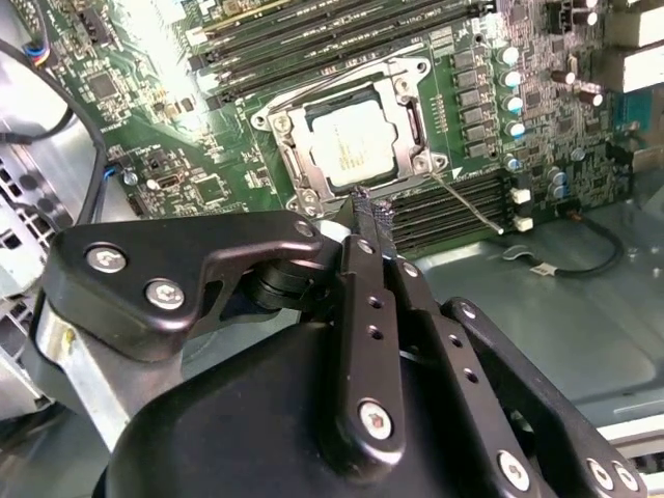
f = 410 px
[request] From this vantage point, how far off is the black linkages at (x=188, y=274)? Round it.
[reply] about 8 centimetres
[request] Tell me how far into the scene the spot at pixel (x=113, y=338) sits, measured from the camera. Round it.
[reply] about 7 centimetres
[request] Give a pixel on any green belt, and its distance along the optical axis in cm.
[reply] This photo doesn't show any green belt.
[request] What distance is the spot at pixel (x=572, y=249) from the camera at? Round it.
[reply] about 24 centimetres
